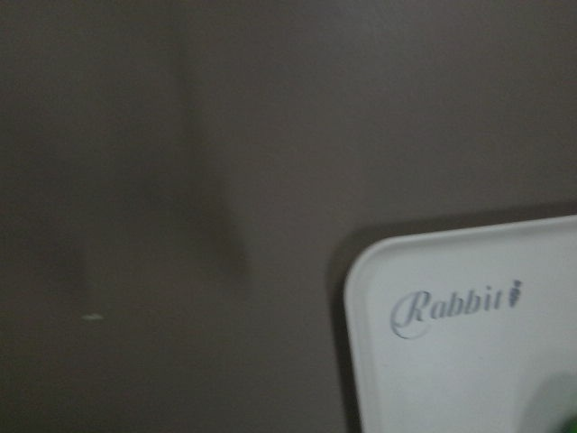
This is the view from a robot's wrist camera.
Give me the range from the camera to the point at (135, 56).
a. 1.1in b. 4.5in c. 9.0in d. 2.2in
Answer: c
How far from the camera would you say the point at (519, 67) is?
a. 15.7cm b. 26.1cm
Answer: b
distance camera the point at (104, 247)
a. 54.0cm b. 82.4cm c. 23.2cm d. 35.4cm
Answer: c
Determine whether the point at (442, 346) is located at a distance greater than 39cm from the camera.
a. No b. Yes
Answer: a
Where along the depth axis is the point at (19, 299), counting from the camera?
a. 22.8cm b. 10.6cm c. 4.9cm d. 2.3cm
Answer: a
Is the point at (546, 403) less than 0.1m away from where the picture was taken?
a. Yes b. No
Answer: b
